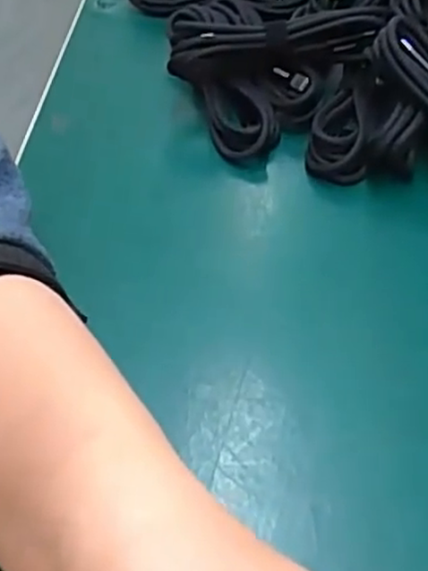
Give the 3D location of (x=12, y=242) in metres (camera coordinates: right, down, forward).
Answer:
(-0.069, -0.015, 0.241)

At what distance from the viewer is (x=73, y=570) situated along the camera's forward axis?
0.155 meters

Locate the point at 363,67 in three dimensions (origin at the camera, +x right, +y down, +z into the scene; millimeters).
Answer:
(80, -116, 373)

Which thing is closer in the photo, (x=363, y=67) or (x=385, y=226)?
(x=385, y=226)

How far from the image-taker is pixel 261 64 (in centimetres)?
35.9

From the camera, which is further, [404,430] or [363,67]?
[363,67]

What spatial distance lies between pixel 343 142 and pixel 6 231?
6.70 inches

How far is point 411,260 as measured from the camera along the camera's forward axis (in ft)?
1.046

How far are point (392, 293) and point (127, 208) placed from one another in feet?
0.476

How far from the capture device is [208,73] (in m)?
0.366

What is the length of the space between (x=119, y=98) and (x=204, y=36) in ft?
0.258

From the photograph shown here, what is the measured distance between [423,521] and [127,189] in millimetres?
210

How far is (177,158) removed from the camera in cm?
37.9

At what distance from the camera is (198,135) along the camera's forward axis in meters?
0.380

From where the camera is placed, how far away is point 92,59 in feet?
1.364

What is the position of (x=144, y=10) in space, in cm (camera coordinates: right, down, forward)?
(-4.4, -17.5, 43.5)

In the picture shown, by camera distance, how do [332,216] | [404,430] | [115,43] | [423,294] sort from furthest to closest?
[115,43]
[332,216]
[423,294]
[404,430]

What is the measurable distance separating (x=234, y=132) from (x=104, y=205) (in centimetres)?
8.1

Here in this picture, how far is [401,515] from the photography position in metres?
0.263

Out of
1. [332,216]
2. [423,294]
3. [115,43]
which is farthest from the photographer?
[115,43]

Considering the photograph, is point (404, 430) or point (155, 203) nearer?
point (404, 430)

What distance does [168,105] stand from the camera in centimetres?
39.3

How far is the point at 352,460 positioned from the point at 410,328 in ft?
0.194
